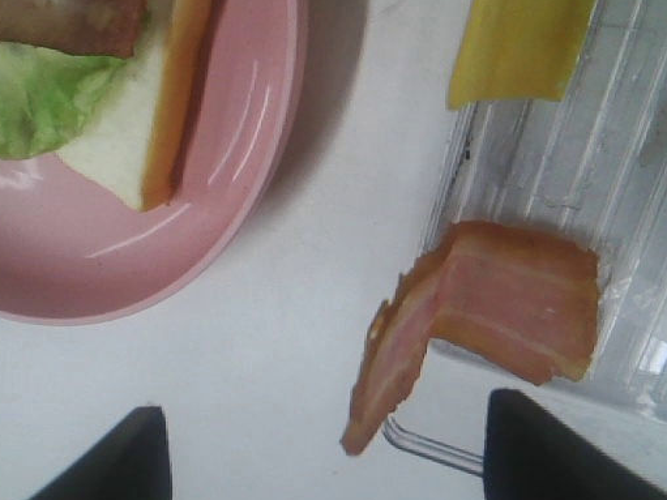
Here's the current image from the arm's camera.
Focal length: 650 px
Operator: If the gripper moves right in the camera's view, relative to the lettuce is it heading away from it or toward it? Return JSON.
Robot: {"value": "away from it"}
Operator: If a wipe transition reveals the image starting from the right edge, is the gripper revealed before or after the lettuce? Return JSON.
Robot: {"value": "before"}
